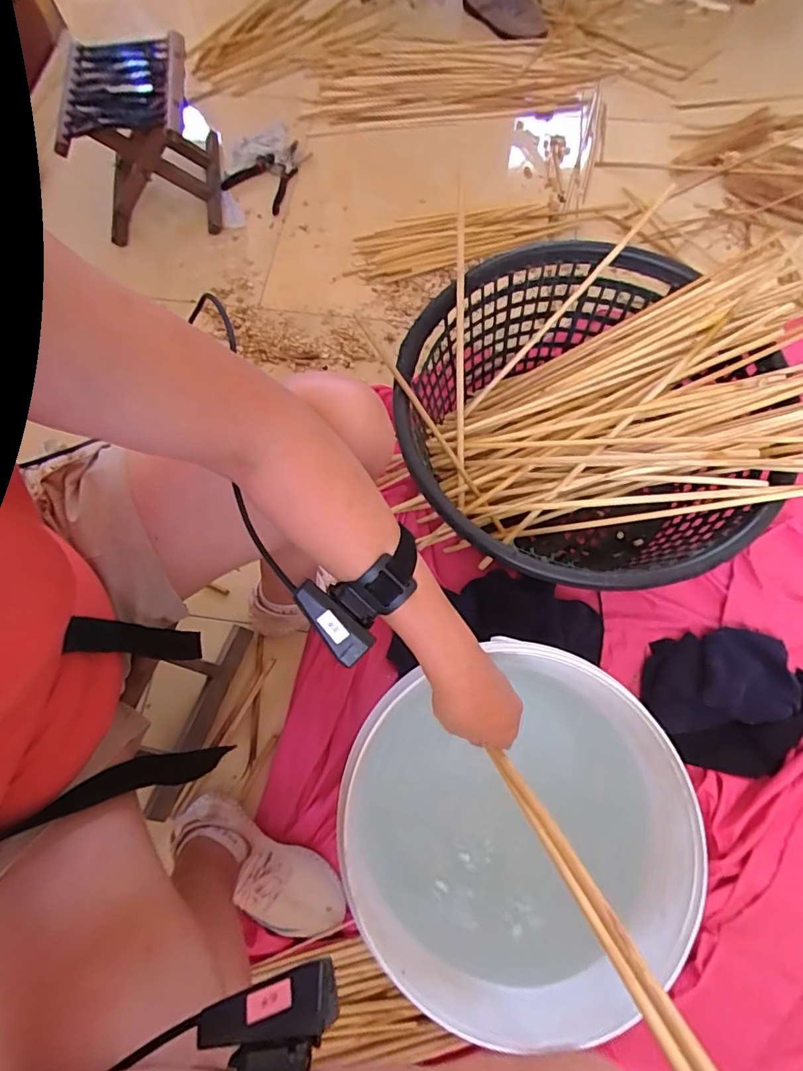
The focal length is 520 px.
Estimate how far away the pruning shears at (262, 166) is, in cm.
112.8
